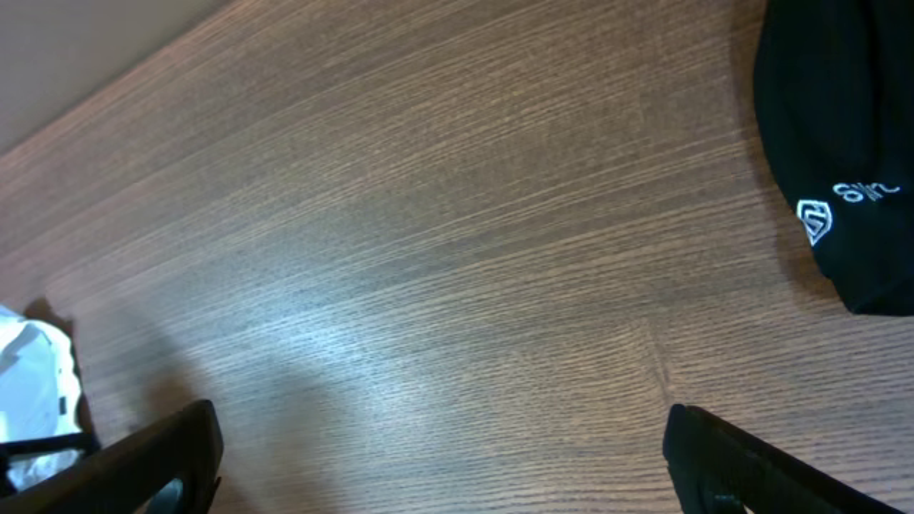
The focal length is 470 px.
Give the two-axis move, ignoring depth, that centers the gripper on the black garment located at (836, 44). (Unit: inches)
Right: 5.9 inches, up: 2.8 inches.
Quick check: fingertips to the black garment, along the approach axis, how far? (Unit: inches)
5.0 inches.
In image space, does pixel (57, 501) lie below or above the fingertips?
Below.
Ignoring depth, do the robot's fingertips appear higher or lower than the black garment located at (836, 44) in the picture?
Lower.
